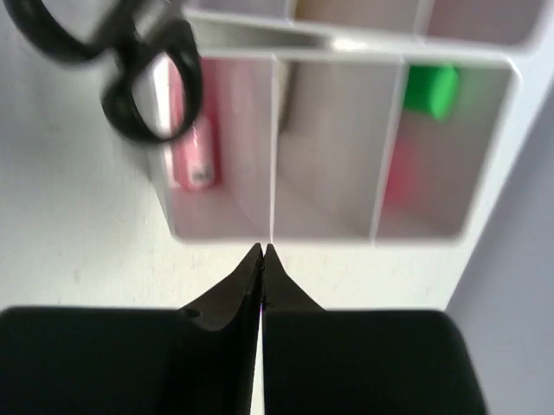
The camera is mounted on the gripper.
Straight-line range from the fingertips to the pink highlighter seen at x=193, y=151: 4.0 inches.
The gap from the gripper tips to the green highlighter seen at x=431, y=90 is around 4.5 inches.
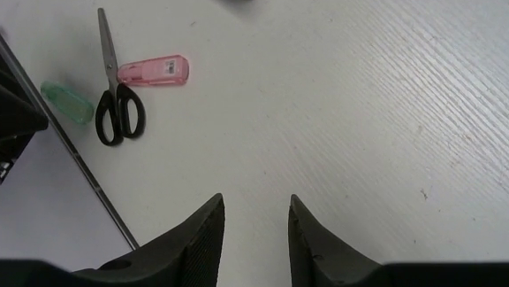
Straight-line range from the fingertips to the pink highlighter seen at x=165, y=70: 9.4 inches.
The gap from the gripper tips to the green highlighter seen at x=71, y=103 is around 13.5 inches.
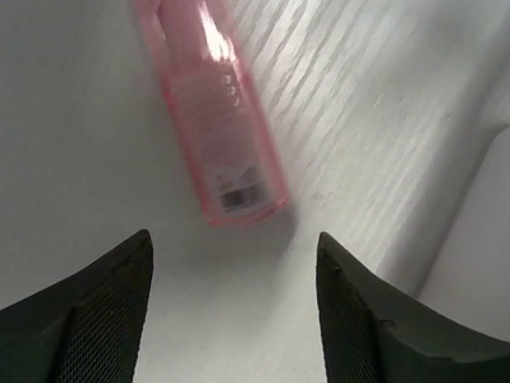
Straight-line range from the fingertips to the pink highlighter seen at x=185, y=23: 2.5 inches.
